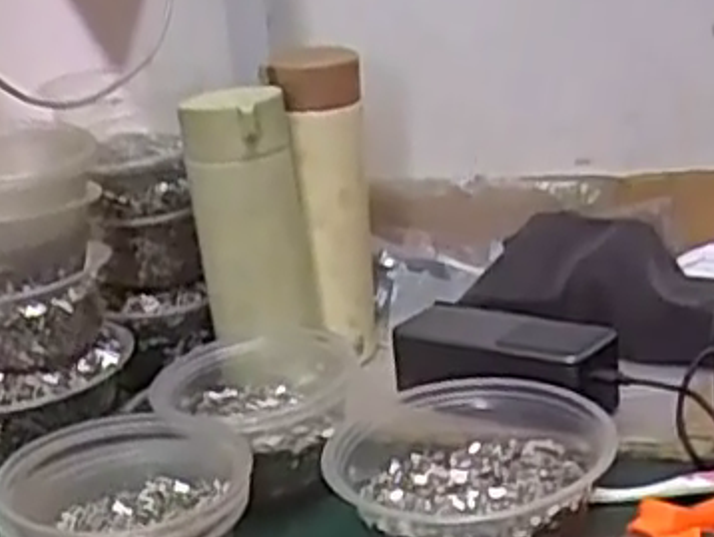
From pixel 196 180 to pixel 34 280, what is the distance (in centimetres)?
11.2

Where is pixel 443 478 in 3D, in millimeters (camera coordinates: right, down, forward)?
(43, 103, 567)

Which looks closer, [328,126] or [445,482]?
[445,482]

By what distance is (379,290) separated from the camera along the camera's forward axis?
2.715 ft

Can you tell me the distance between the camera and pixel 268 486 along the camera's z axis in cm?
62.6

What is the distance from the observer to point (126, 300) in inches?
30.16

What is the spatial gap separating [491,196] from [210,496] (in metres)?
0.37

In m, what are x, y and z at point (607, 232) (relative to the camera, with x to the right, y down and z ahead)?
(0.156, -0.022, 0.733)

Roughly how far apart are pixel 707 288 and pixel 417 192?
22.2 centimetres

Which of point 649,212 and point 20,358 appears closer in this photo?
point 20,358

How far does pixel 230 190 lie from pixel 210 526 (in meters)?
0.24

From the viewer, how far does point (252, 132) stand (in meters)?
0.67

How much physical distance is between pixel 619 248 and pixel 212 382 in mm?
261

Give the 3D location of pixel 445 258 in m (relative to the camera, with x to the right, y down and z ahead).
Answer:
(0.065, -0.007, 0.861)

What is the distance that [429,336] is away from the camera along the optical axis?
69.3cm

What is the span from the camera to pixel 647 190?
0.80 meters

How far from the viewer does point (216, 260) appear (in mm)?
699

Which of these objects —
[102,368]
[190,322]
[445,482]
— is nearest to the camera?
[445,482]

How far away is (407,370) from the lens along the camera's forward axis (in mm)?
704

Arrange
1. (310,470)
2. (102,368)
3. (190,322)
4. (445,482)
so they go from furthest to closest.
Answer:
(190,322) → (102,368) → (310,470) → (445,482)

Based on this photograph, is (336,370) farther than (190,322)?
No

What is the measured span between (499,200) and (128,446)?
1.215 ft

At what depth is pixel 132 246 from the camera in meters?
0.76
